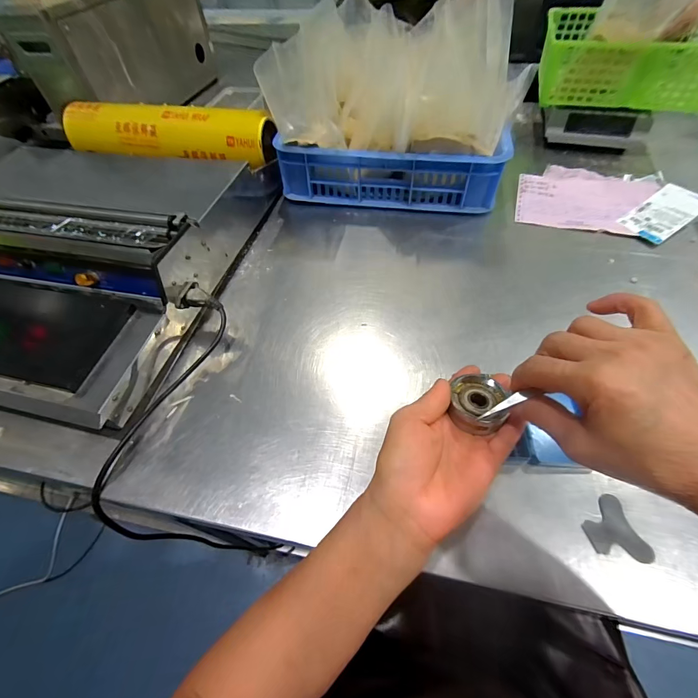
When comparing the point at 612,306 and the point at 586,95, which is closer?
the point at 612,306

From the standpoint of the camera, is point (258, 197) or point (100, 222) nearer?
point (100, 222)

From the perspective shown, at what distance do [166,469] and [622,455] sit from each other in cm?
41.6

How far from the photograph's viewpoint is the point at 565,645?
348 millimetres

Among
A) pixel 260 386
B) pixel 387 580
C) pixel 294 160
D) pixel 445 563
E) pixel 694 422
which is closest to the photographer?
pixel 694 422

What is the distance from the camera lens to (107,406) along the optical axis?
1.267 feet

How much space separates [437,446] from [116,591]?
44.48 inches

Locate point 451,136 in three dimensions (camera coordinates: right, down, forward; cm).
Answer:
(16.3, -33.7, 55.6)

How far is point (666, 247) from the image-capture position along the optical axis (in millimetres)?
571

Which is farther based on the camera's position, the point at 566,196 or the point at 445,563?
the point at 566,196

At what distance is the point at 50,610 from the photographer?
91.6cm

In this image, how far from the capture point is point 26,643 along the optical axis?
35.41 inches

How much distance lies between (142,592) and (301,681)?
0.982 meters

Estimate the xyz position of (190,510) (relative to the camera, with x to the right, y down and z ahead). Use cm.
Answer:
(-16.7, 17.0, 37.0)

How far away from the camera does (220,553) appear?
1014 mm

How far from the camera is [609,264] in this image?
0.552m

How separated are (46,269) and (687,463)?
2.231 feet

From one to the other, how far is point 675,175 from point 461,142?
0.532m

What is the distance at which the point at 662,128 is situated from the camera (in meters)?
0.813

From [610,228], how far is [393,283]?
389 mm

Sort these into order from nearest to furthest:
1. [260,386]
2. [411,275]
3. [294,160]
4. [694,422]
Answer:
[694,422]
[260,386]
[411,275]
[294,160]

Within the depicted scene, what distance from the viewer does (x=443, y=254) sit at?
1.916 feet

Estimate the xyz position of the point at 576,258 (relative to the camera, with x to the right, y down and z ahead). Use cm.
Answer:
(36.6, -14.7, 56.7)
